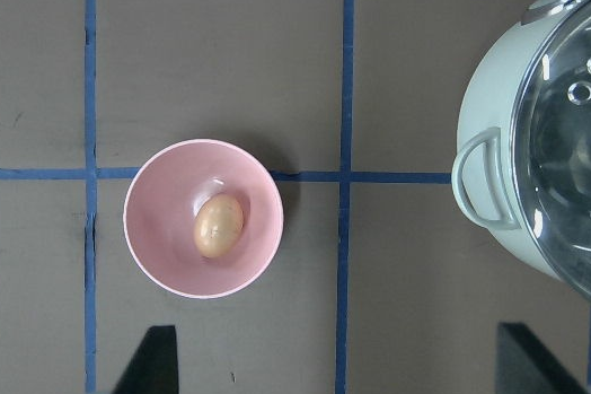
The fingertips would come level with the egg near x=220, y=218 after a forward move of 29.1 cm.
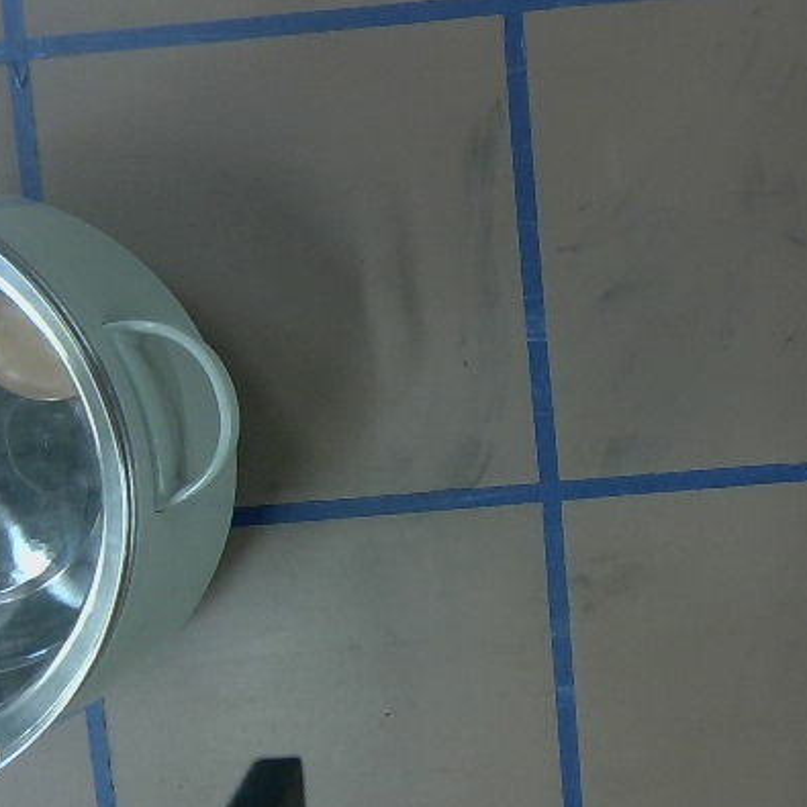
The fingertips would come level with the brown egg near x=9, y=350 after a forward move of 25.2 cm.
